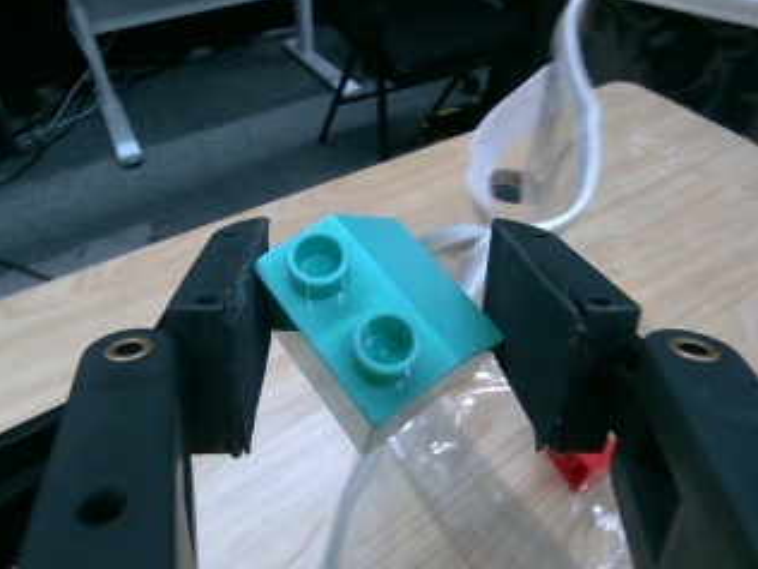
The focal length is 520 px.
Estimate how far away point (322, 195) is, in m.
0.44
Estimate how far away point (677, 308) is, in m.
0.36
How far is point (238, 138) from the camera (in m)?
1.69
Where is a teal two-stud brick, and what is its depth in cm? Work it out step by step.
Pixel: (387, 334)
Edge pixels: (306, 231), (433, 396)
Size in the image = √((433 - 306)² + (396 - 231)²) = 208 px
True size ≈ 3.8 cm
Depth = focal length · true size / size in the image = 520 · 3.8 / 208 = 9.5 cm
